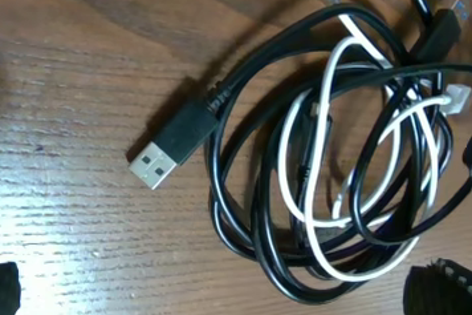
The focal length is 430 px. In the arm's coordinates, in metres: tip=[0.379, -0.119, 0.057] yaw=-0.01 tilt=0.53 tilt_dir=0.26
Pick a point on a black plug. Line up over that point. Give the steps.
Black plug: at (175, 145)
Where the gripper would land: (117, 174)
Gap right in the picture ≈ 0.018 m
Gap up in the picture ≈ 0.010 m
Picture right, in the arm's axes = (cos(yaw), sin(yaw)) = (cos(-0.01), sin(-0.01)) = (1.000, -0.010)
Picture up, in the arm's axes = (-sin(yaw), cos(yaw)) = (0.010, 1.000)
Move = gap right × picture right + gap up × picture up = 0.018 × (1.000, -0.010) + 0.010 × (0.010, 1.000) = (0.018, 0.010) m
Goal = tip + move = (0.379, -0.119) + (0.018, 0.010) = (0.397, -0.109) m
Length of the move = √(0.018² + 0.010²) = 0.021 m
Lined up before the move (within 0.02 m)? 0.021 ≥ 0.02, so no
